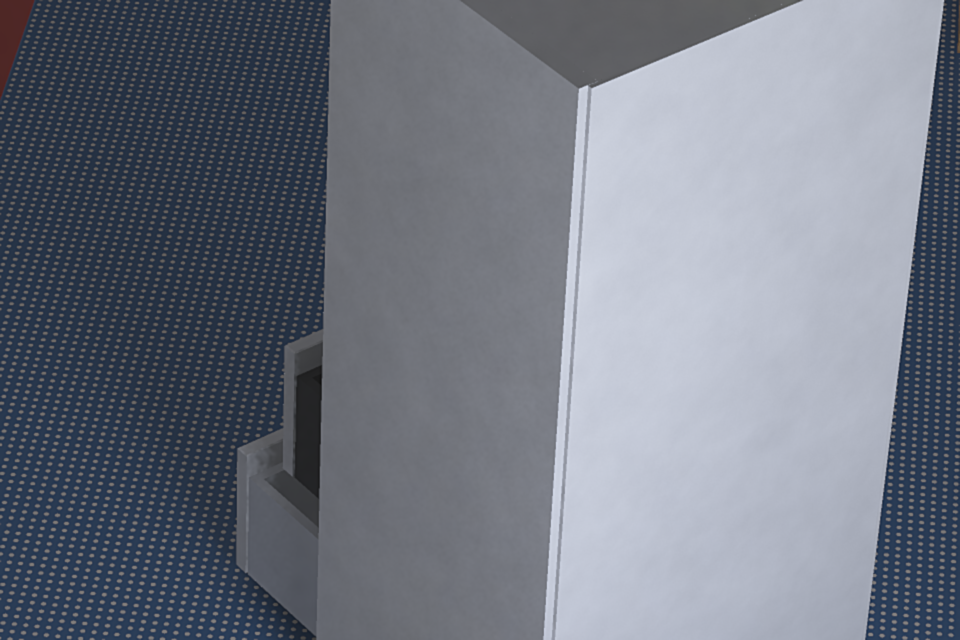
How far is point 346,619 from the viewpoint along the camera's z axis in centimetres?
317.6

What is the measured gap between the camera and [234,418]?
3.499m

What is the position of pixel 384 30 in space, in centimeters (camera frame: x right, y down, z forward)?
(-6.2, -18.7, 284.5)

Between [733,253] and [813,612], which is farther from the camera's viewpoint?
[813,612]

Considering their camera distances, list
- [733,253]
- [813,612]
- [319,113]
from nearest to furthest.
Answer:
[733,253], [813,612], [319,113]

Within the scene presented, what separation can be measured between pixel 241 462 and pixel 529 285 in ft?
1.691

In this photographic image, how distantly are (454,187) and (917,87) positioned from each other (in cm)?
31.6

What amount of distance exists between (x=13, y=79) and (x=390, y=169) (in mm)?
1029

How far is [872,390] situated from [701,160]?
322mm

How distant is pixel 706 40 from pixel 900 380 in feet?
2.913

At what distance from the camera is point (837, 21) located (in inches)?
110.63

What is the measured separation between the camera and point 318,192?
3.746m

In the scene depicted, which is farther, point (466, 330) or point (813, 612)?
point (813, 612)

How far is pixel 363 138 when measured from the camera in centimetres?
291.5

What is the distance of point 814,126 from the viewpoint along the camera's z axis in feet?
9.355

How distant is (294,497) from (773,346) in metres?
0.503

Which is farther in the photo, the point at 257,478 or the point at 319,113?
the point at 319,113

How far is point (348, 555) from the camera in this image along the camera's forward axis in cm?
313.9

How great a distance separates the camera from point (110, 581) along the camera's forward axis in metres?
3.338

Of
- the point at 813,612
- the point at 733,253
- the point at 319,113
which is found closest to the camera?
the point at 733,253

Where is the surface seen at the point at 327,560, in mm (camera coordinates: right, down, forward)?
(-109, 173, 3167)

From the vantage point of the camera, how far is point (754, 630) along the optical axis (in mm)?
3109

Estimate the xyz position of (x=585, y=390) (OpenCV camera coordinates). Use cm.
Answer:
(6.8, 4.5, 284.1)
